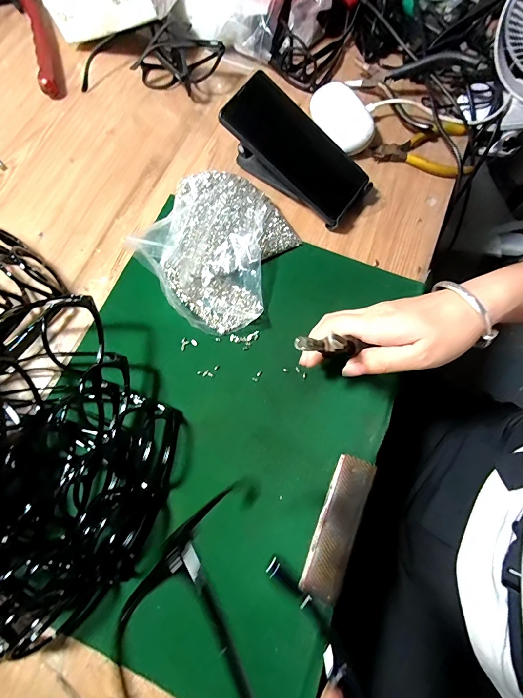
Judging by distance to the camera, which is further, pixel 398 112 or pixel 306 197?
pixel 398 112

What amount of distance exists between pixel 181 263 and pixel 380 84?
343mm

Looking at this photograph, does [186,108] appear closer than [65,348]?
No

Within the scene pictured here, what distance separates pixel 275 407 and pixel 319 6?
516 millimetres

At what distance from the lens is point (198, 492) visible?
300mm

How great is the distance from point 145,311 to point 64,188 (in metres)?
0.20

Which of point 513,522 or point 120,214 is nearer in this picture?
point 513,522

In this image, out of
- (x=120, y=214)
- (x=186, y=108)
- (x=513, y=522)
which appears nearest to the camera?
(x=513, y=522)

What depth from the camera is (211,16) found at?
1.386 feet

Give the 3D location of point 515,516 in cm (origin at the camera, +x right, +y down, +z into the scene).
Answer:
(23.6, 15.6, 31.0)

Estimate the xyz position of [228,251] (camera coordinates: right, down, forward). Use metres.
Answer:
(-0.035, -0.102, 0.350)

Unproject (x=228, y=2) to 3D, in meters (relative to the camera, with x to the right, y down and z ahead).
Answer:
(-0.041, -0.428, 0.412)

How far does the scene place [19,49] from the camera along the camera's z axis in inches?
18.18

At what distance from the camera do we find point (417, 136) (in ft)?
1.34

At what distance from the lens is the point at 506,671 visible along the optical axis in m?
0.29

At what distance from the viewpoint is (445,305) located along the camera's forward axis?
0.23m

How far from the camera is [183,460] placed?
31.3 cm

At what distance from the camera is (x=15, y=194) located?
15.80 inches

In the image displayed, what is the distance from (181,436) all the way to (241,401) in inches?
2.60

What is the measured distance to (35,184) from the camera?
1.328 ft

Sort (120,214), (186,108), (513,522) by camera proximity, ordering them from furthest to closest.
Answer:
(186,108) > (120,214) > (513,522)

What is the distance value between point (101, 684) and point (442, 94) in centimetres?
71.5

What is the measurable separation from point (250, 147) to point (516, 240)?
0.65 meters
